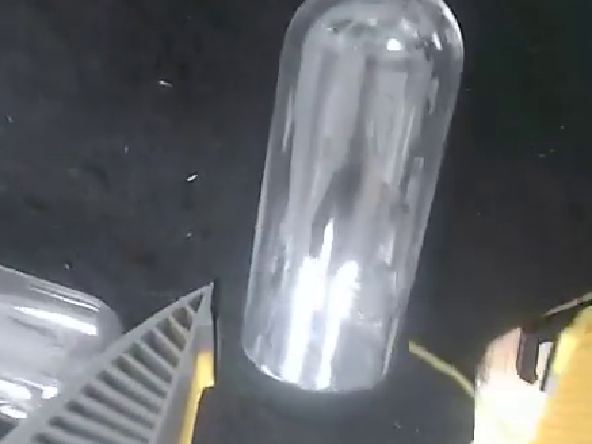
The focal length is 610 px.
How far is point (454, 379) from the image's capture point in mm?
195

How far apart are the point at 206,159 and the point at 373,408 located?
9.8 cm

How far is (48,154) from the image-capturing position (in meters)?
0.21

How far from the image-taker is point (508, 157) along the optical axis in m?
0.17

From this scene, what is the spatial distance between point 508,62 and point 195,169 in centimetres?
9.9

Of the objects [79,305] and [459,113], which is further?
[79,305]

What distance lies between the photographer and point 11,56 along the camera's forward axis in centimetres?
20.6

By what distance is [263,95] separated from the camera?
7.30 inches

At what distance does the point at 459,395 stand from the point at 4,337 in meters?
0.17

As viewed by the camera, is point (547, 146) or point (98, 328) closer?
point (547, 146)

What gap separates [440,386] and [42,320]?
0.14 m

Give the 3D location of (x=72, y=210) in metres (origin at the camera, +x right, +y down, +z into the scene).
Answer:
(-0.079, -0.004, 0.217)

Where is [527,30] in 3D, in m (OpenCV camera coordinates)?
(0.061, -0.051, 0.164)

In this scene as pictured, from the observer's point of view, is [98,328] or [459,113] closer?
[459,113]

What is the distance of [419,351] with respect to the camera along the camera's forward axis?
0.20m

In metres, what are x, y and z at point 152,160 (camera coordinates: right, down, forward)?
(-0.047, -0.020, 0.202)

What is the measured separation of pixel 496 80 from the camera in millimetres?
169

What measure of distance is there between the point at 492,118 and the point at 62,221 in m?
0.15

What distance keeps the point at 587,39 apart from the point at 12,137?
18.4 centimetres

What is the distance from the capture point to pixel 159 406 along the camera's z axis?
98mm

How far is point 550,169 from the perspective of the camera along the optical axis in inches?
6.80
